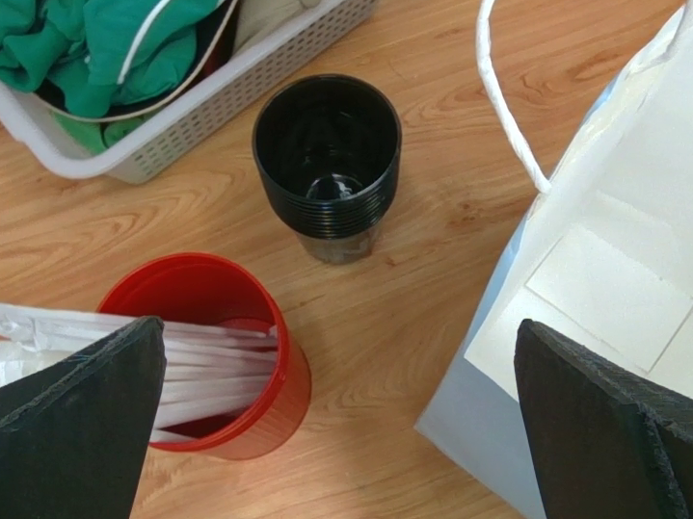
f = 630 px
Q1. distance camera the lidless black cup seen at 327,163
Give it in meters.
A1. ~0.447 meters

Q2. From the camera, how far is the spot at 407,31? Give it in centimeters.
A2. ~57.1 centimeters

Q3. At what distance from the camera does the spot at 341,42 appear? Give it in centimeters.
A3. ~57.0 centimeters

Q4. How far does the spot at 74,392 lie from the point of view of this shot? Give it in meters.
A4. ~0.099 meters

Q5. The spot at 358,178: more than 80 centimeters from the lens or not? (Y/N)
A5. N

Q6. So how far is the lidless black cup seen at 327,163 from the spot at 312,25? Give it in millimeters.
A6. ~118 millimeters

